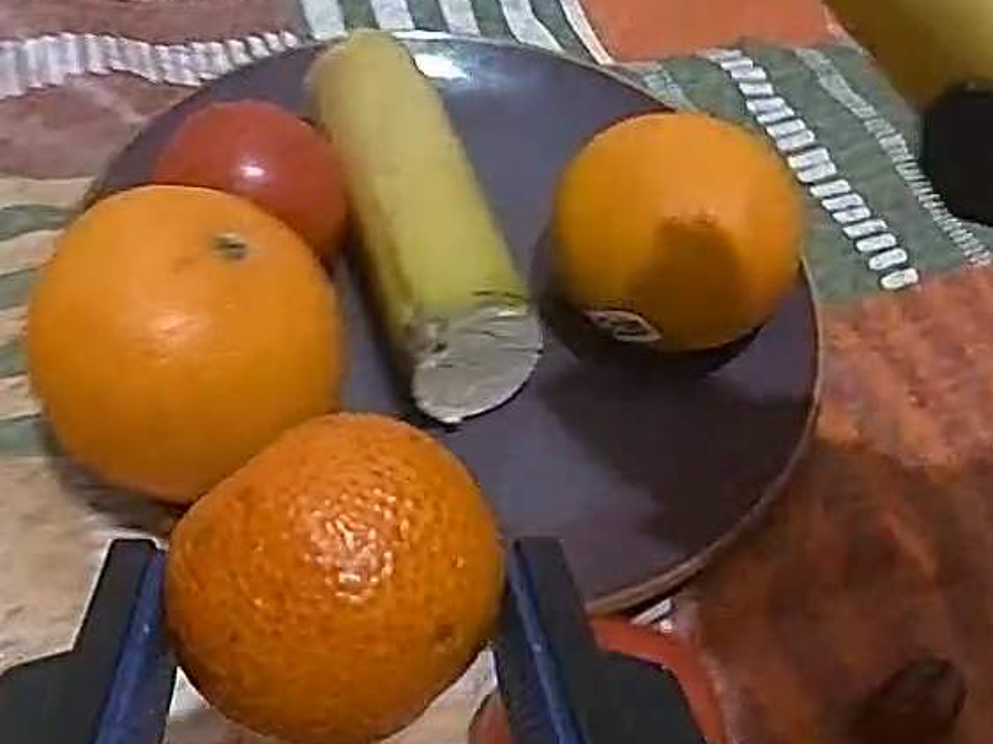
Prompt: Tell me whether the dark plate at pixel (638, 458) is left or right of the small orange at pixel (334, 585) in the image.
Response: right

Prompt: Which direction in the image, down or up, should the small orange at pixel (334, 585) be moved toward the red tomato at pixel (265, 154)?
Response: up

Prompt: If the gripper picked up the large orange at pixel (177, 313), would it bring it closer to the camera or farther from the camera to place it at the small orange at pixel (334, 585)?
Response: closer

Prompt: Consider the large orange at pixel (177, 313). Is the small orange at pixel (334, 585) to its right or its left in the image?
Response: right

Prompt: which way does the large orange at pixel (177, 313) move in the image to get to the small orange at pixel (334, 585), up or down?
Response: down

